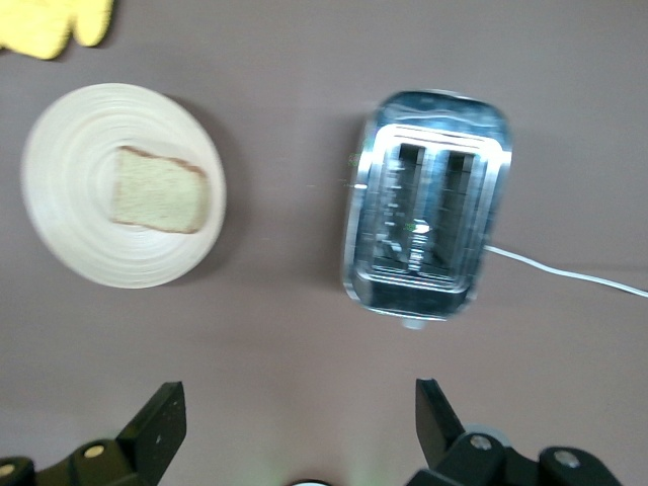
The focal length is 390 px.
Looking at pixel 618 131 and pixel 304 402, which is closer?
pixel 618 131

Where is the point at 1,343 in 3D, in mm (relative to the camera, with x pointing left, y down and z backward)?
(575, 175, -687)

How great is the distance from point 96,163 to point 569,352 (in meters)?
0.81

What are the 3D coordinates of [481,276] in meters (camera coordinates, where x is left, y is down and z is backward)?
(-0.244, 0.051, -0.615)

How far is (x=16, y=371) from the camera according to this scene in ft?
2.28

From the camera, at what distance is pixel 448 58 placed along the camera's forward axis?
0.55 metres

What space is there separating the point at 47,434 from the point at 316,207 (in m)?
0.66

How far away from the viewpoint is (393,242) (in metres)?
0.50

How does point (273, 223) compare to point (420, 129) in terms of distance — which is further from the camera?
point (273, 223)

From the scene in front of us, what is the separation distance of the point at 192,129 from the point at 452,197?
0.37 m

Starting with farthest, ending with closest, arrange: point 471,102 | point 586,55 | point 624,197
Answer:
point 624,197, point 586,55, point 471,102

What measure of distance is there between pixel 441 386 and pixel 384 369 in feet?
0.34

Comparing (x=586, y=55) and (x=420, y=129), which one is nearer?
(x=420, y=129)

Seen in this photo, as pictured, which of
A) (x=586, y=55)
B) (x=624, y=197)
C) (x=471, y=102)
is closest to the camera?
(x=471, y=102)

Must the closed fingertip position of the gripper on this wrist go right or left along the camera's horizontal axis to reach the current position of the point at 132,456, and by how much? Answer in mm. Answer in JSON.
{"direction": "left", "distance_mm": 45}

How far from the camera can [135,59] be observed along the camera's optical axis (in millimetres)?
581

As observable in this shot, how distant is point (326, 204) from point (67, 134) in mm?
408

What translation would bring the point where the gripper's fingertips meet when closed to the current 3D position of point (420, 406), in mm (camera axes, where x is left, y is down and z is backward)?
(-46, 0, 20)

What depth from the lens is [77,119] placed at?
0.58 meters

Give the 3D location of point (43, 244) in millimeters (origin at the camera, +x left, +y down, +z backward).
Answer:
(476, 0, -651)

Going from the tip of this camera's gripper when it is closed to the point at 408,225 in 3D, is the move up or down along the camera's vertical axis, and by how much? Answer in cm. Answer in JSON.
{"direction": "up", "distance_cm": 8.2}

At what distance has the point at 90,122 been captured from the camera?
1.909 ft

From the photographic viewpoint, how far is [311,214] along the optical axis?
2.001ft

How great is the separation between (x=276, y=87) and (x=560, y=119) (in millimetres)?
415

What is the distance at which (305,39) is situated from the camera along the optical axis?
1.834 ft

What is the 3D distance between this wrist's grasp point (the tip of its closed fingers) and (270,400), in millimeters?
564

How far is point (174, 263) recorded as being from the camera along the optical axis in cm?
60.4
